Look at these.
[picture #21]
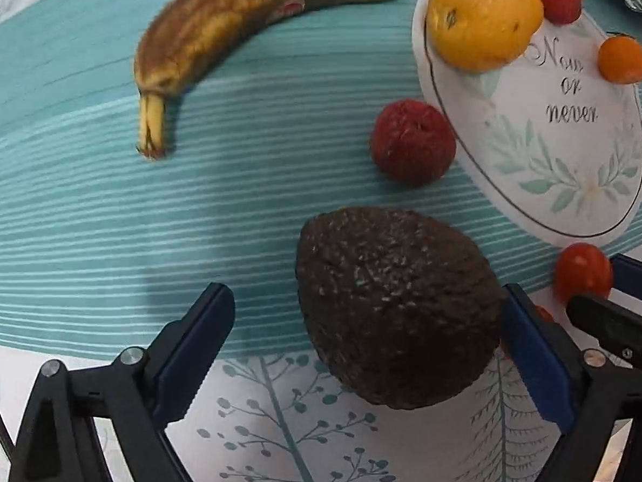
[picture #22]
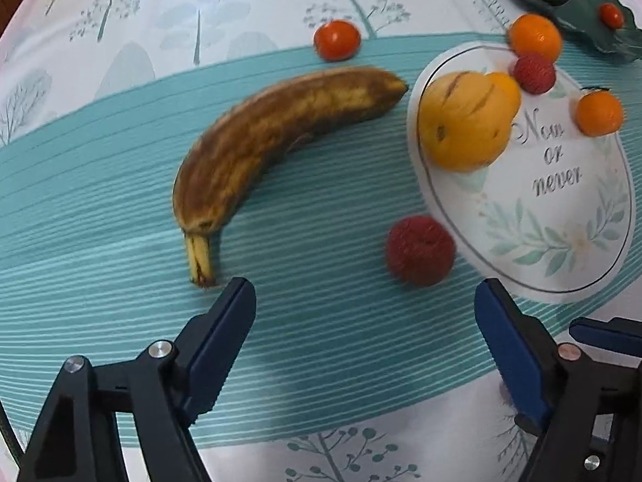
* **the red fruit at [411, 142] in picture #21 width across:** 0.033 m
